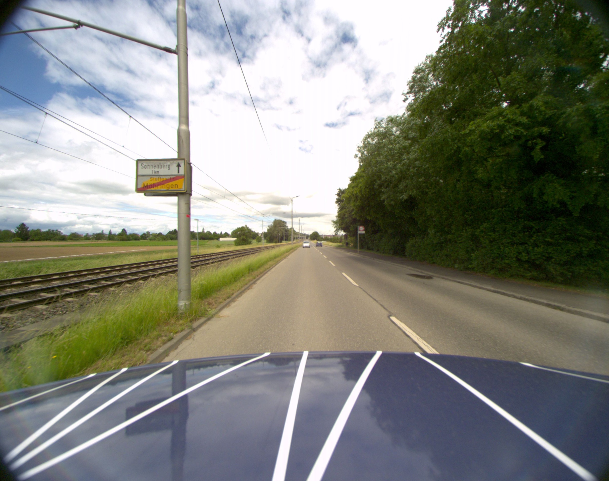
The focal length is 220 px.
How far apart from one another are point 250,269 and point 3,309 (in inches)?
272

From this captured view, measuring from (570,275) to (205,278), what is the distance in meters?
11.8

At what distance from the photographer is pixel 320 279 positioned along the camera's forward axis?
9.32m

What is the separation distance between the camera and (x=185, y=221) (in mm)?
4311

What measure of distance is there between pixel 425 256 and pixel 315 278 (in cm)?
885

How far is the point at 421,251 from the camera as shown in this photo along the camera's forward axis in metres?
14.9

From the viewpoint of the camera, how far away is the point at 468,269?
404 inches

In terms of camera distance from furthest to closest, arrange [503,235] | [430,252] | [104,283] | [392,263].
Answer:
[392,263] → [430,252] → [104,283] → [503,235]

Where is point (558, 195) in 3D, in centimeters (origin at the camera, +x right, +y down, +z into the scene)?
(684, -122, 581)

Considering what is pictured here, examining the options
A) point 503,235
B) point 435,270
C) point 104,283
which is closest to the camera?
point 503,235

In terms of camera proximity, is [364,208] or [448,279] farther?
[364,208]

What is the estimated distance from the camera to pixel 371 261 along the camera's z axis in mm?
17173

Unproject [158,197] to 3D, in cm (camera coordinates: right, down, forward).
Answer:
(-276, -81, 412)

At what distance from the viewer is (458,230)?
11.8 metres

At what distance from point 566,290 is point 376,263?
8.65m

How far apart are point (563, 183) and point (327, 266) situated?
1040 cm

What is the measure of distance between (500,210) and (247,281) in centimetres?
1090

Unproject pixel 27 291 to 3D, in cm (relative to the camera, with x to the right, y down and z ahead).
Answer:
(-992, 183, 783)

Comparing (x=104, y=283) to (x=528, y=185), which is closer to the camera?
(x=528, y=185)

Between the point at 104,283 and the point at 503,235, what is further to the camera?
the point at 104,283

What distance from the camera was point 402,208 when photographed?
14.4 metres

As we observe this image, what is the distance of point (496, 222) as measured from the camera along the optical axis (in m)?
8.89

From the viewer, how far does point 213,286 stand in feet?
20.9
